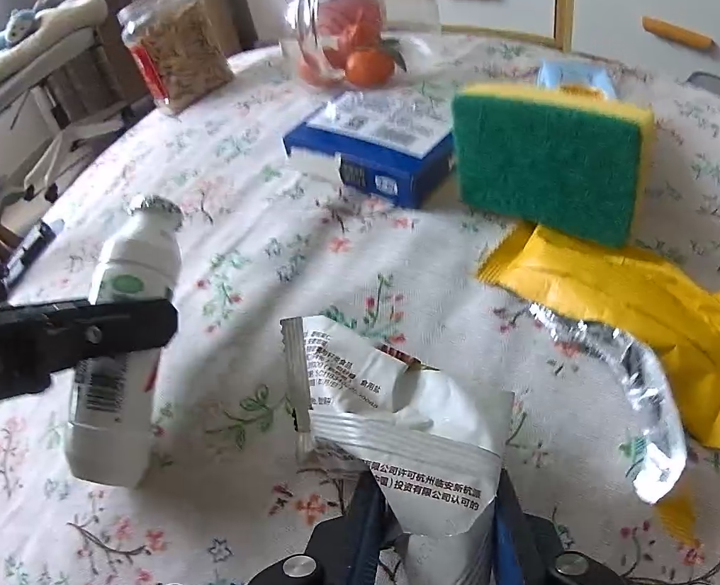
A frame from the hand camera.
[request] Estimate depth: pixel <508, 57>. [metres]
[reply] The camera is 0.334 metres from pixel <508, 57>.
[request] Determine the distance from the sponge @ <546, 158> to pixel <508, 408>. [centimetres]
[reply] They're about 10.8 centimetres apart.
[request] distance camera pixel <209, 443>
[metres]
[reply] Around 0.161 metres.
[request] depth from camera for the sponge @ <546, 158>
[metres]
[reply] Approximately 0.162 metres.
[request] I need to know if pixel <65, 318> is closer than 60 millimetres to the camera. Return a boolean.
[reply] False
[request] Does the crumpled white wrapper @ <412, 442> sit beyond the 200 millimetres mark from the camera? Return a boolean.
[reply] False
